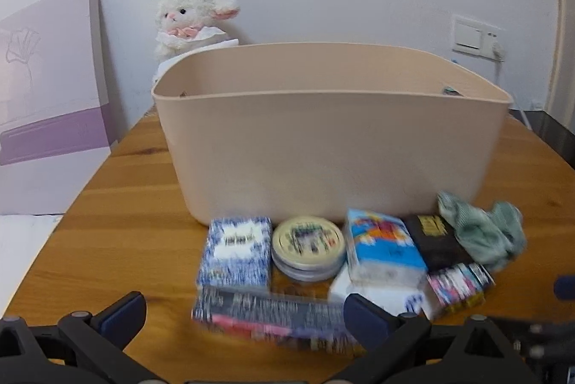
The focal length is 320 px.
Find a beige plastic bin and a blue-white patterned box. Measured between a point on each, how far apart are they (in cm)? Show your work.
Beige plastic bin: at (277, 131), depth ≈ 19.4 cm
Blue-white patterned box: at (237, 254), depth ≈ 21.4 cm
Gap across the image ≈ 8.3 cm
Depth gap = 21.4 - 19.4 = 2.0 cm
Straight-line distance = sqrt(gap across the image^2 + depth gap^2) = sqrt(8.3^2 + 2.0^2) = 8.5 cm
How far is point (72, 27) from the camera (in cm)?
50.9
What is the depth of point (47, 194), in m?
0.719
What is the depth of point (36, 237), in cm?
68.5
